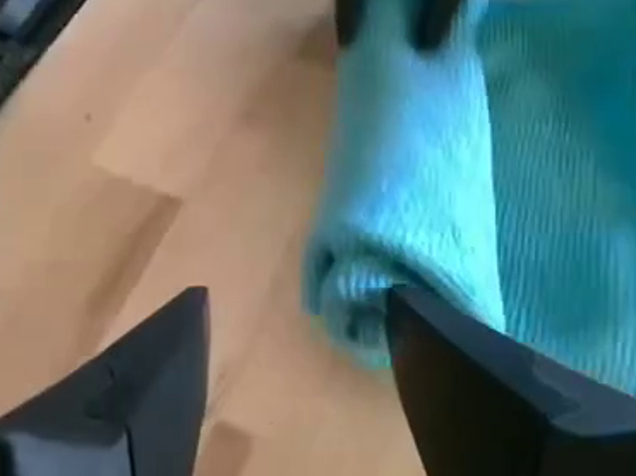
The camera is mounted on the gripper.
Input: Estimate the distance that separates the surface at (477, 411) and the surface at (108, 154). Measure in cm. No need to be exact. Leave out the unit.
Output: 16
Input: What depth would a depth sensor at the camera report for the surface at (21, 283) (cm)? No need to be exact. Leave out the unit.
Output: 17
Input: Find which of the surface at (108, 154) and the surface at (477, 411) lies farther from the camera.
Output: surface at (108, 154)
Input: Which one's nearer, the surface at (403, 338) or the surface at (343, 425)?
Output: surface at (403, 338)
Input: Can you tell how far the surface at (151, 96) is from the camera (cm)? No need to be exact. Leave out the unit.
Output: 20
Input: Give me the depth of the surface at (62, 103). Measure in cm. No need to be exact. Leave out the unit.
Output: 20
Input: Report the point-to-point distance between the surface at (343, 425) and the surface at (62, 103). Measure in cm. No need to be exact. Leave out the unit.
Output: 15
